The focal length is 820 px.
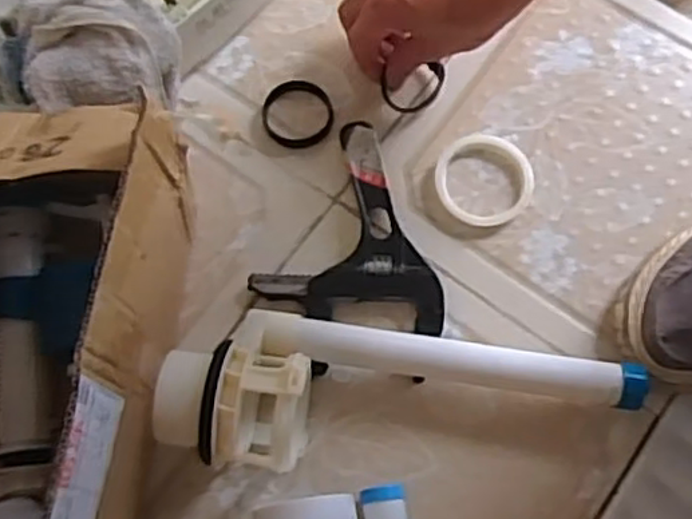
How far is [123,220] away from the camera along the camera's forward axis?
1.434ft

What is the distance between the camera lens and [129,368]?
0.459 meters

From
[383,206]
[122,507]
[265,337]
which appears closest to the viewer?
[122,507]

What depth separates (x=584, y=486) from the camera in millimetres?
546

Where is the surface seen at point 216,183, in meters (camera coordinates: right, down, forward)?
(-0.097, -0.056, 0.623)

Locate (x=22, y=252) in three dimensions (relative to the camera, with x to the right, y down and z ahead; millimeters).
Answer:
(-219, -5, 566)

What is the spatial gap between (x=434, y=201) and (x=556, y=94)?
136 millimetres

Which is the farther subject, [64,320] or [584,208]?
[584,208]

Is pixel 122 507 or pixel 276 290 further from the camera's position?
pixel 276 290

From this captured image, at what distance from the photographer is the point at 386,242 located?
0.592 m

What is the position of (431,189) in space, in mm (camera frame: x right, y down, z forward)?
(65, -53, 619)

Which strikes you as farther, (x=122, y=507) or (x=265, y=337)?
(x=265, y=337)

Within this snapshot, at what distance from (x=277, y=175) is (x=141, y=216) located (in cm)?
19.0

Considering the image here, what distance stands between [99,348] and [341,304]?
0.670ft

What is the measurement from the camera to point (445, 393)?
22.24 inches

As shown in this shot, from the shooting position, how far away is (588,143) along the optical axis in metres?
0.631

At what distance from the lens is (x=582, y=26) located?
670mm

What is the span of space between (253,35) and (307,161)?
122 mm

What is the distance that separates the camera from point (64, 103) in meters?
0.544

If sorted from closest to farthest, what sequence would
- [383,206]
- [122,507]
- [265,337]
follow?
1. [122,507]
2. [265,337]
3. [383,206]

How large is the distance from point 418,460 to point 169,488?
0.550 ft

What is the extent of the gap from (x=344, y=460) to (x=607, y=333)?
0.207 m

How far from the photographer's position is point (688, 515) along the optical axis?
54.0 centimetres
